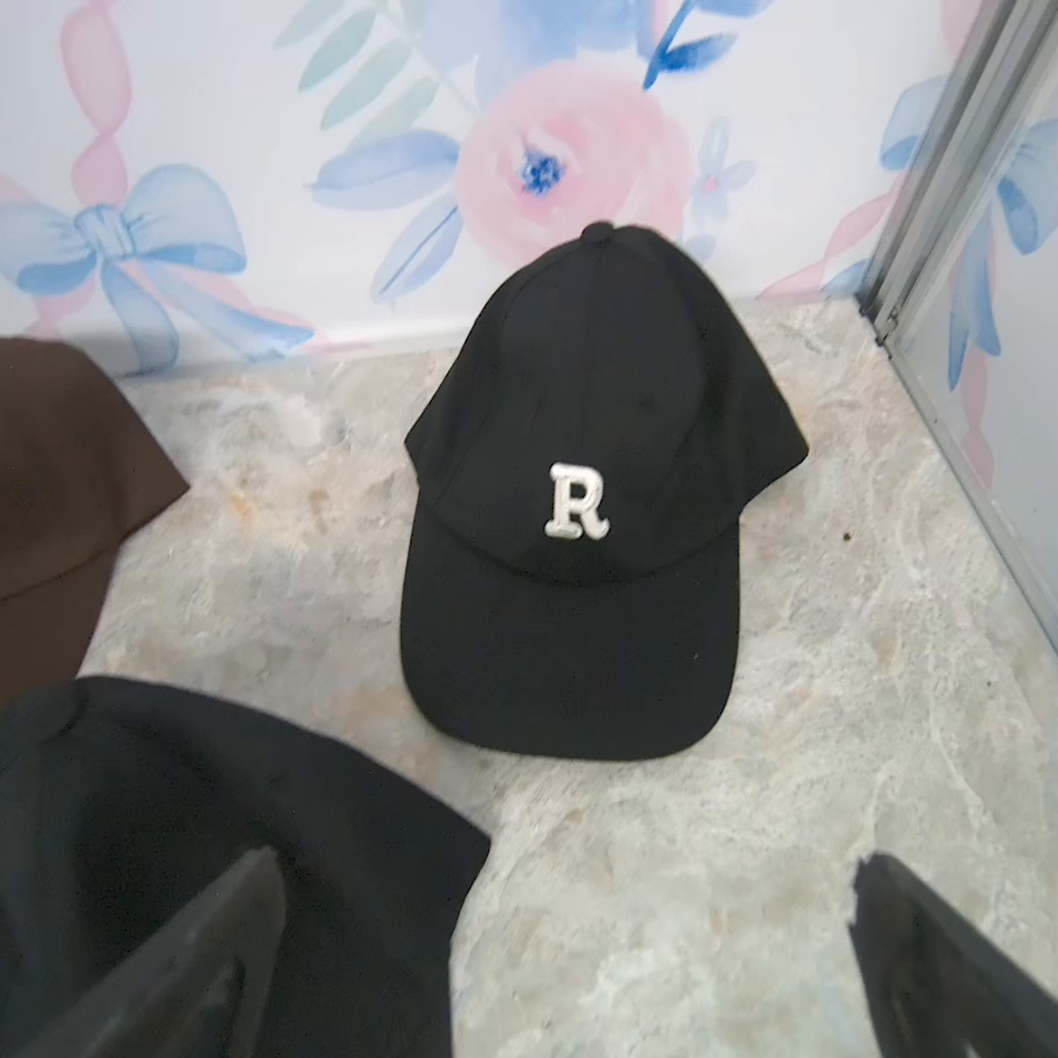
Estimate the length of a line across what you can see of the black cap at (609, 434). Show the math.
Real span ~ 23.3 cm
Edges: (508, 750), (671, 244)
Span in pixels = sqrt((671 - 508)**2 + (750 - 244)**2) = 532 px
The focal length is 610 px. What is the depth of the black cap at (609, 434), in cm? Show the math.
Depth = focal length * real span / span in pixels = 610 * 23.3 / 532 = 26.7 cm
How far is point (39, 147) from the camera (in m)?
0.315
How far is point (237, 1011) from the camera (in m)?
0.083
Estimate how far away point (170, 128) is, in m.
0.318
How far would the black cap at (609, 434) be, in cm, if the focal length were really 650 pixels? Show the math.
Depth = focal length * real span / span in pixels = 650 * 23.3 / 532 = 28.5 cm
